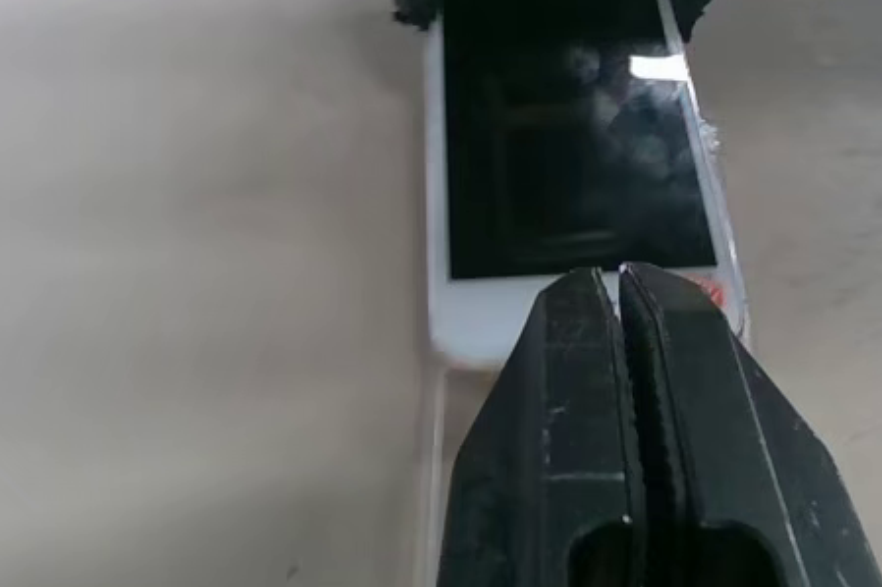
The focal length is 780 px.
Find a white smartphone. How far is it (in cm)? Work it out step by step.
Location: (535, 199)
Edges: (427, 146), (696, 110)
Span in the image = √((696 − 427)² + (146 − 110)²) = 271 px
Physical span ≈ 5.5 cm
Depth = focal length × physical span / span in the image = 780 × 5.5 / 271 = 15.8 cm
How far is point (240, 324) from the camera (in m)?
0.14
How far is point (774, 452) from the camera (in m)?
0.06
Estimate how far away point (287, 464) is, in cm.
12.8
